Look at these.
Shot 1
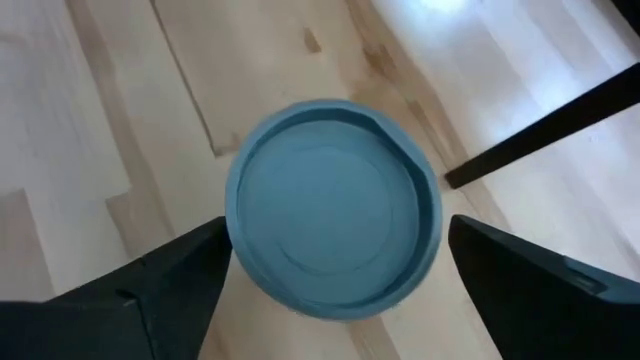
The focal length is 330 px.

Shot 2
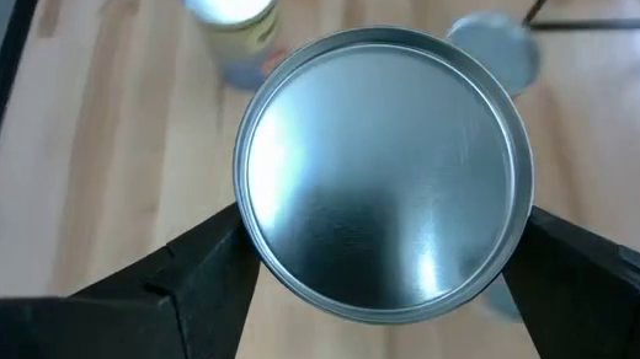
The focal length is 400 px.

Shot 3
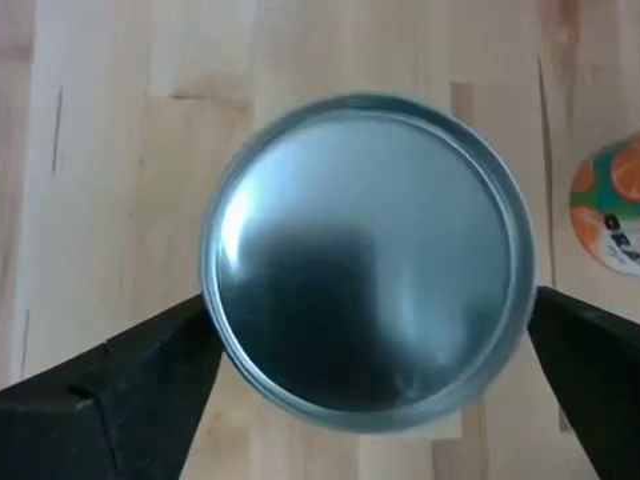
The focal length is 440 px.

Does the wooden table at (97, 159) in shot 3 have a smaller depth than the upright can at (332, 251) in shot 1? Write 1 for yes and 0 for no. 0
